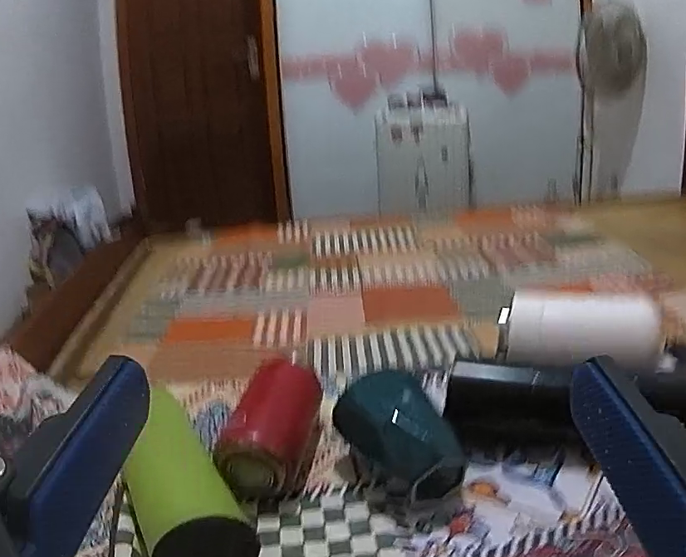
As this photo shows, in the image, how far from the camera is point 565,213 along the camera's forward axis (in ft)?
4.778

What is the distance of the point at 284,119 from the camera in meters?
2.173

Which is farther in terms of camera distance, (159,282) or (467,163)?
(467,163)

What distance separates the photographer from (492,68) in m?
2.114

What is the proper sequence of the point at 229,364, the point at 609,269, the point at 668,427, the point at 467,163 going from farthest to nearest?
the point at 467,163
the point at 609,269
the point at 229,364
the point at 668,427

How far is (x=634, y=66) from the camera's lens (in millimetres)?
1659

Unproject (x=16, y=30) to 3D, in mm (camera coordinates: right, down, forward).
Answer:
(-1319, -929, 1541)

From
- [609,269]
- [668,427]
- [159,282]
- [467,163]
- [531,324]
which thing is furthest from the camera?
[467,163]

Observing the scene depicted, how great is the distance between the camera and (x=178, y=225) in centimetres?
291.3

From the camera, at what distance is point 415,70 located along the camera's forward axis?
211.4 centimetres

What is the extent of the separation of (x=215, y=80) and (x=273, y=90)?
0.713 metres

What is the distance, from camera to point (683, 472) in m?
0.069

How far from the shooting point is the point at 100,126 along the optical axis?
8.278 ft

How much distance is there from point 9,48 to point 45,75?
0.322m

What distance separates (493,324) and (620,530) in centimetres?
65.5

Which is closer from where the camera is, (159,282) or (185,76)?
(159,282)

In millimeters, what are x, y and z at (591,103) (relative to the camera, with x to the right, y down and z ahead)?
(1099, -748, 1962)

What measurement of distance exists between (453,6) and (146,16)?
1685 mm

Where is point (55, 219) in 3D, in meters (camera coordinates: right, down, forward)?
(-1.098, -0.193, 1.718)

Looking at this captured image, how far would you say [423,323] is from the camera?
938 mm

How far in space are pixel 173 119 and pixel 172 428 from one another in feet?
8.787

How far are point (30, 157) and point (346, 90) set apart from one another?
1.401 metres

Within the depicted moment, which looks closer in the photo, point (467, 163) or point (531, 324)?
point (531, 324)
